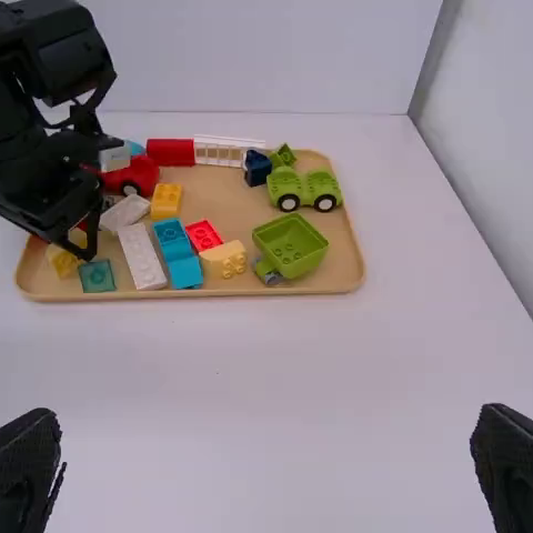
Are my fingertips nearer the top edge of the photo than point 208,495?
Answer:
Yes.
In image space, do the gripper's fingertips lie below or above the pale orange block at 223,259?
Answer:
The gripper's fingertips appear below the pale orange block at 223,259 in the picture.
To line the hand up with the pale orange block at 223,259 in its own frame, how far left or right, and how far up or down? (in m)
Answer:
You'd move 0.048 m left and 0.116 m down.
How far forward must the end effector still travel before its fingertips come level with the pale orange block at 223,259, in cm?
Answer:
It's 34.8 cm.
